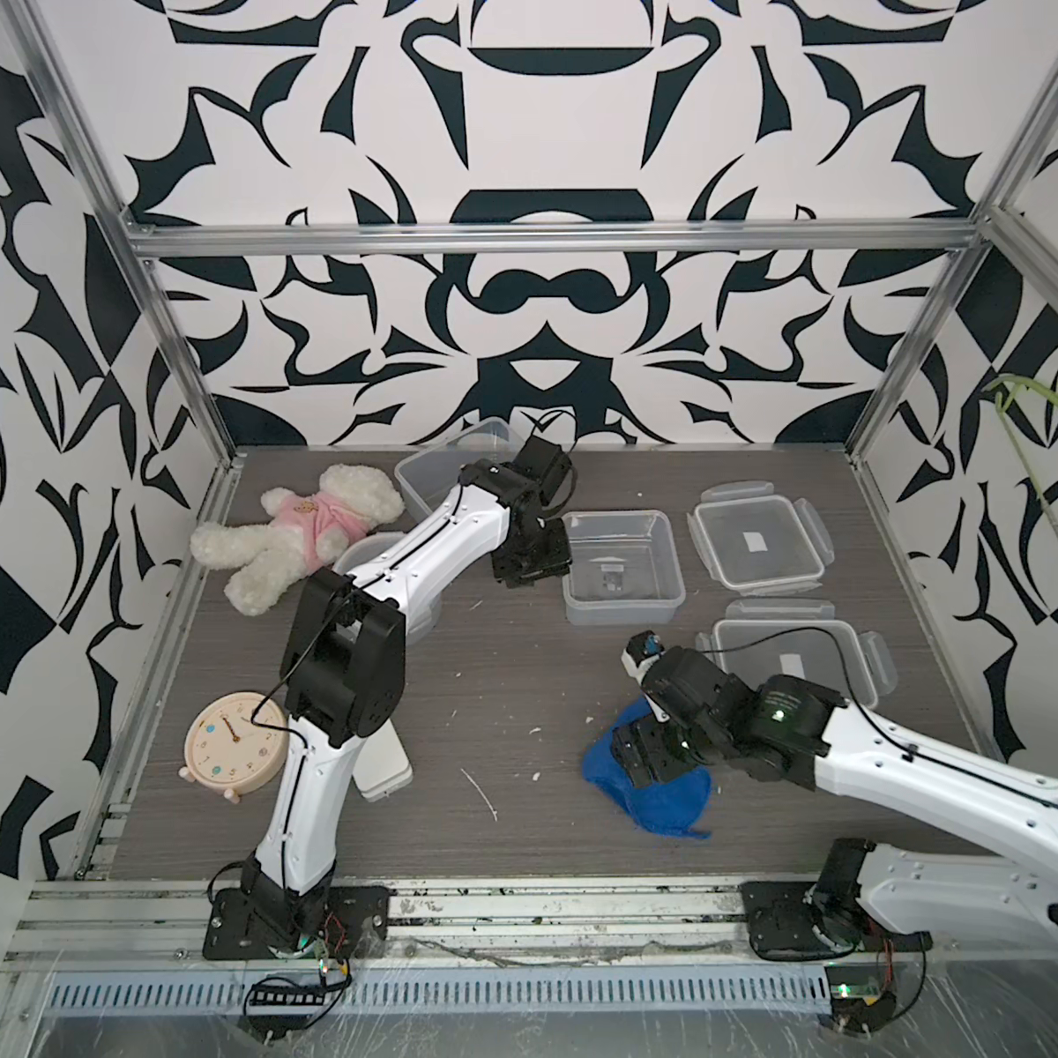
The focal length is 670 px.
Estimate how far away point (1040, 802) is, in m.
0.449
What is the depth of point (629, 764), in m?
0.707
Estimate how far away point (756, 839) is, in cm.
81.4
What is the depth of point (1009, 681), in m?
0.911
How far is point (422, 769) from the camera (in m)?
0.865
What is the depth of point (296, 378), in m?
1.144
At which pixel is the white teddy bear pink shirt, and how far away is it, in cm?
(302, 533), 99.4 cm
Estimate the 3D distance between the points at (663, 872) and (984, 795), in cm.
42.3
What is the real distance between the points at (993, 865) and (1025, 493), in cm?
53.0
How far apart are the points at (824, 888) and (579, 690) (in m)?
0.364
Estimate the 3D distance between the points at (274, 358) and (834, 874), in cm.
105.6
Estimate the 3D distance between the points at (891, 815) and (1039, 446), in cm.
60.1
